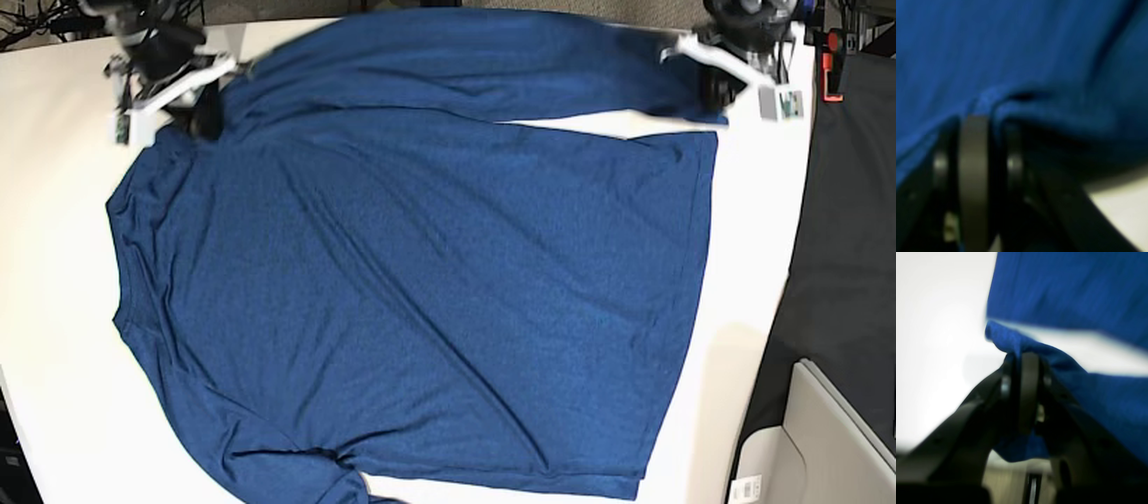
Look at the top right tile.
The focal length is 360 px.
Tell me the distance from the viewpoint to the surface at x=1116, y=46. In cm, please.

Around 13.5 centimeters.

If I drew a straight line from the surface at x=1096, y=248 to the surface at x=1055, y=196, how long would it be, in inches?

approx 0.7 inches

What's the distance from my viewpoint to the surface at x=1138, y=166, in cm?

Around 13.0 centimeters.

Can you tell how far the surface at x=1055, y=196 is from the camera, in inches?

Approximately 3.1 inches.

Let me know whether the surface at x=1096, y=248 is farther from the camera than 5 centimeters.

yes

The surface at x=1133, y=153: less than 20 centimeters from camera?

yes

